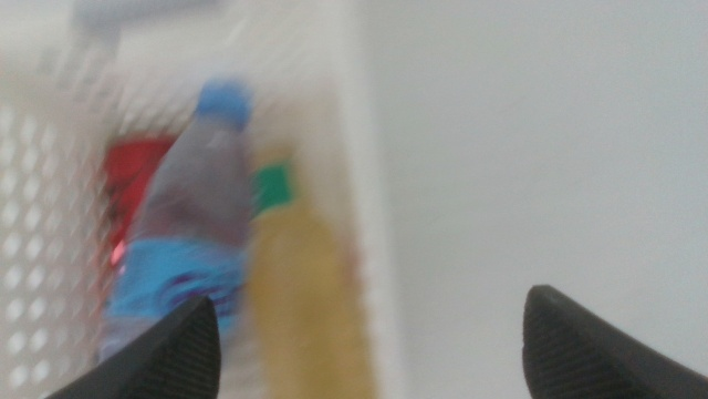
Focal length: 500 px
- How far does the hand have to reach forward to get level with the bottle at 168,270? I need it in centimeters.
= 13.0
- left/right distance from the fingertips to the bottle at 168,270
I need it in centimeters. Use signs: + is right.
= -10.0
